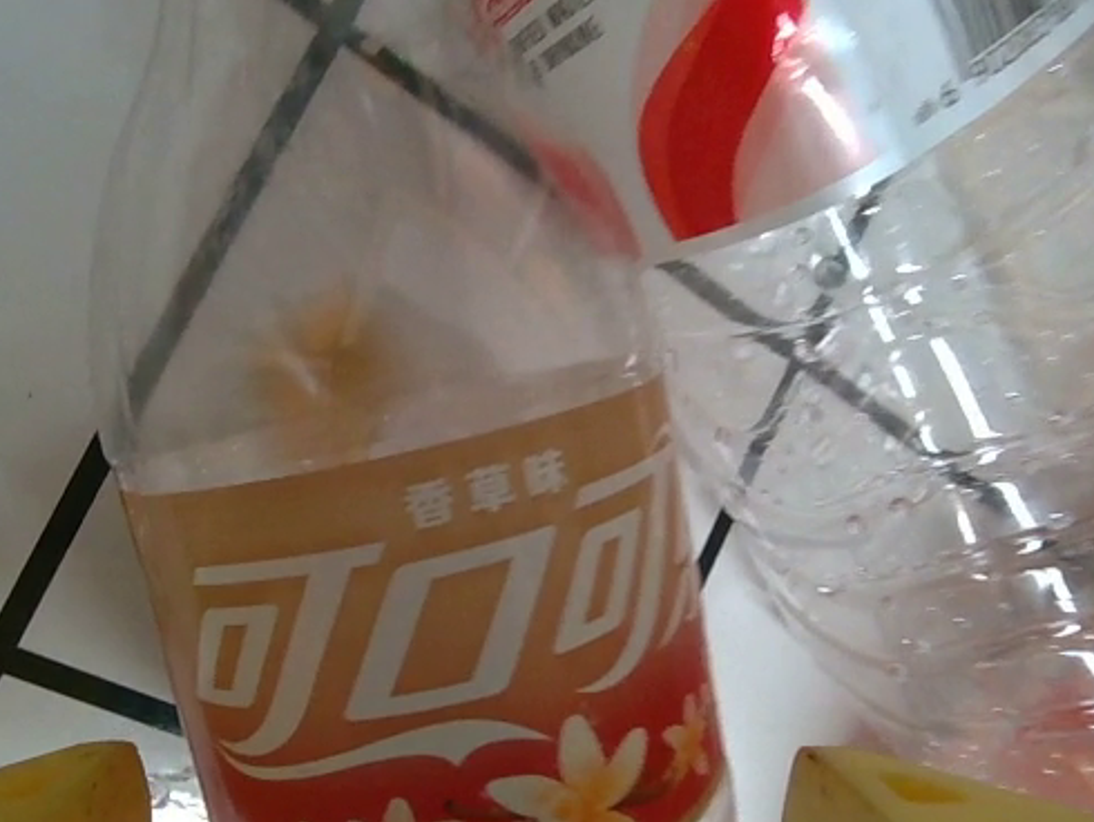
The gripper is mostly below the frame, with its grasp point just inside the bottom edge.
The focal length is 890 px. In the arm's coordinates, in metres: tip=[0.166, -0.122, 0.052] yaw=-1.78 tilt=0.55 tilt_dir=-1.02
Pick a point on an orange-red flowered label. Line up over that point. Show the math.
Orange-red flowered label: at (438, 664)
Going straight down, the gripper lands at: (466, 787)
Gap right in the picture ≈ -0.009 m
Gap up in the picture ≈ 0.019 m
Picture right, in the arm's axes = (cos(yaw), sin(yaw)) = (cos(-1.78), sin(-1.78)) = (-0.208, -0.978)
Picture up, in the arm's axes = (-sin(yaw), cos(yaw)) = (0.978, -0.208)
Move = gap right × picture right + gap up × picture up = -0.009 × (-0.208, -0.978) + 0.019 × (0.978, -0.208) = (0.020, 0.005) m
New position = tip + move = (0.166, -0.122) + (0.020, 0.005) = (0.186, -0.117) m
Length of the move = √(0.020² + 0.005²) = 0.021 m
Lined up already (within 0.02 m)? 0.021 ≥ 0.02, so no
